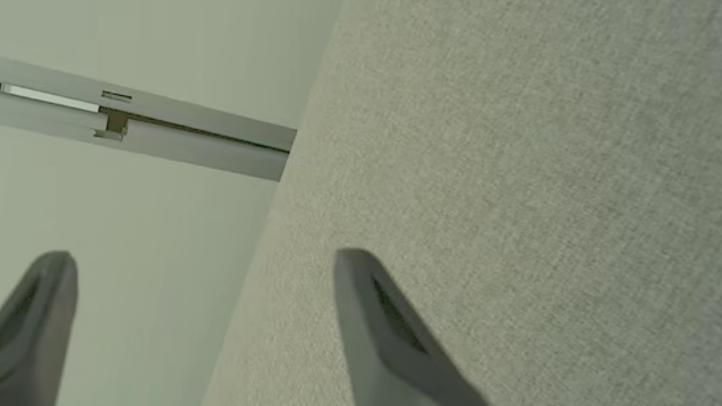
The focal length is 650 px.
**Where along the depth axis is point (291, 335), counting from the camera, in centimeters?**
38.9 cm

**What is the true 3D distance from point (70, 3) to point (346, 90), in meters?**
0.432 m

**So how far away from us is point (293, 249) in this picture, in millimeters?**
409 mm

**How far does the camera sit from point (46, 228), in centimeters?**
75.9 cm

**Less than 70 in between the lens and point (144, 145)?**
yes

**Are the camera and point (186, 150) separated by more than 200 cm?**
no

